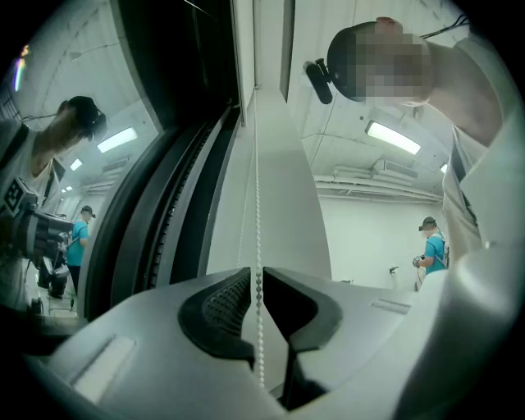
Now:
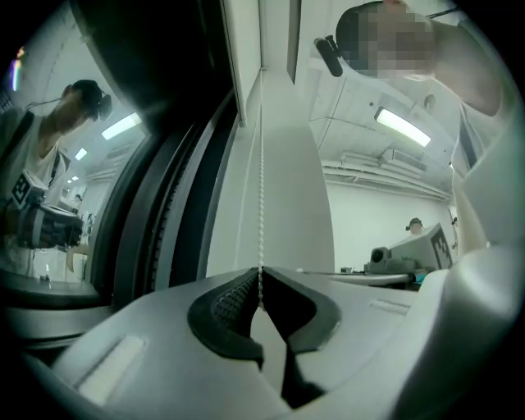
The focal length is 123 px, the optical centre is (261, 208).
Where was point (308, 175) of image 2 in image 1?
[303, 204]
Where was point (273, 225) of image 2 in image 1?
[267, 260]
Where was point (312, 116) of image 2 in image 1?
[305, 132]
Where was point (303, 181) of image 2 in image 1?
[299, 211]
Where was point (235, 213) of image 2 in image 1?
[226, 248]
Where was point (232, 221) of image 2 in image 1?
[224, 256]
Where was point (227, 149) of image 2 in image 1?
[218, 176]
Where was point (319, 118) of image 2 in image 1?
[311, 135]
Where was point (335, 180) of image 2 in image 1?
[328, 193]
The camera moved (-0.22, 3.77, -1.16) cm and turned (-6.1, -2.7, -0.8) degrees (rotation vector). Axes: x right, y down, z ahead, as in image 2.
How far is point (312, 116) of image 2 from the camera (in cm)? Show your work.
In image 1: (305, 132)
Lens distortion: too large to triangulate
Depth by eye: about 133.1 cm
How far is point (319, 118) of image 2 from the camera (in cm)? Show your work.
In image 1: (311, 135)
Lens distortion: too large to triangulate
Depth by eye: about 134.5 cm
